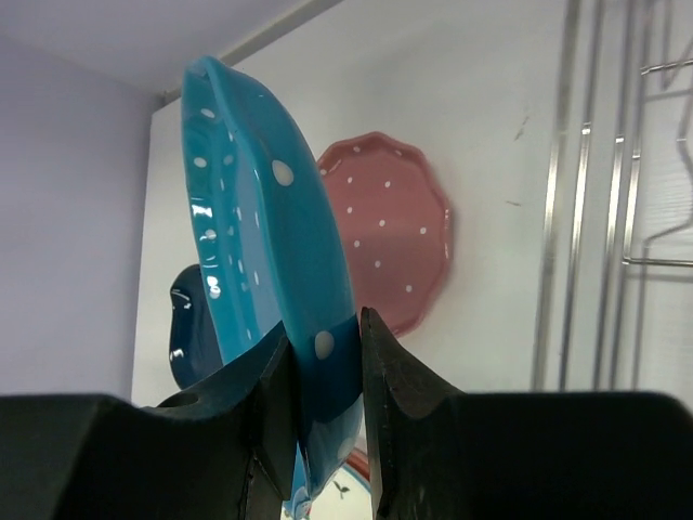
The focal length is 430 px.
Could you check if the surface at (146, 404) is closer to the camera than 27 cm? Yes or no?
No.
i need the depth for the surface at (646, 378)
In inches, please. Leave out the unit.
9.7
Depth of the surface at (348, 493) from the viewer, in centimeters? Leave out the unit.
37.5
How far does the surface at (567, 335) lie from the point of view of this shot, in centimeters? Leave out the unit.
27.6
